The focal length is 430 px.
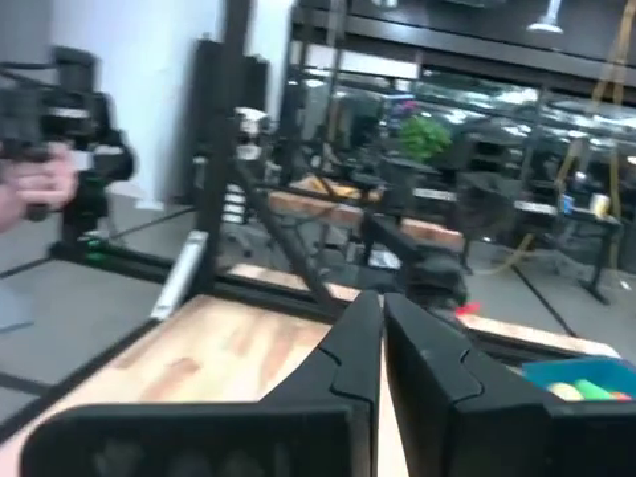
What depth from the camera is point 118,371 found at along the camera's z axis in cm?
49.0

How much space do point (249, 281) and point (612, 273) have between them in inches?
190.91

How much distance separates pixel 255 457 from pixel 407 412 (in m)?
0.054

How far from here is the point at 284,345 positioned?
1.984ft

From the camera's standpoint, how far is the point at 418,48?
13.887 ft

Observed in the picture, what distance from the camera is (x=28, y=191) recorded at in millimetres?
580

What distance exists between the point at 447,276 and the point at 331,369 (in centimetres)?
62.7

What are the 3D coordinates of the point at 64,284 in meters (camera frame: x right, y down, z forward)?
(-0.381, 0.069, 0.677)

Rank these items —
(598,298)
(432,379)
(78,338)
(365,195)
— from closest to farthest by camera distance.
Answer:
(432,379), (78,338), (365,195), (598,298)

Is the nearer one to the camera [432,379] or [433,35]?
[432,379]

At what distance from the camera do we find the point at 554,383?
52.7 cm

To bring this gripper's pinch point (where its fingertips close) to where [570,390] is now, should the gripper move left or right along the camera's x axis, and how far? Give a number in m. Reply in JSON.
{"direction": "right", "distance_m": 0.300}

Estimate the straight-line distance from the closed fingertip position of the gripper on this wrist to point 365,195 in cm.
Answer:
186.6

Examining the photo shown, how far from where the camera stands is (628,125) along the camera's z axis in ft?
13.347

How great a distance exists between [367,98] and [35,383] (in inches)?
165.40

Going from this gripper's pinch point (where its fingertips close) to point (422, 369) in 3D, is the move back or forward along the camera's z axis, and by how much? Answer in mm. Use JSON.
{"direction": "back", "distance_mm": 36}

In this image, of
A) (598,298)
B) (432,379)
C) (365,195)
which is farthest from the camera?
(598,298)

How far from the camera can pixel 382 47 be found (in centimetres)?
427.1

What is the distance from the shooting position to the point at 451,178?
563 millimetres

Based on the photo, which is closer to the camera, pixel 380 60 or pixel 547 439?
pixel 547 439

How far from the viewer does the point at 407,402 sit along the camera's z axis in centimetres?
8.2

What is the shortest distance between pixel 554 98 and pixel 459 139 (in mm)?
4372

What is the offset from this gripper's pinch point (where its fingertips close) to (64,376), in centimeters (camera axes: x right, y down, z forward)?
(-28.3, 12.7, 36.1)

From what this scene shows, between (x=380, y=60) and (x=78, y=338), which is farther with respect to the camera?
(x=380, y=60)

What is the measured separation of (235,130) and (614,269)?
495.2cm

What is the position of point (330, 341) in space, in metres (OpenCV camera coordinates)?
(0.002, 0.018, 0.077)

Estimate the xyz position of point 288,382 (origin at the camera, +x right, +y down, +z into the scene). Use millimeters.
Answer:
(-4, 21, 64)
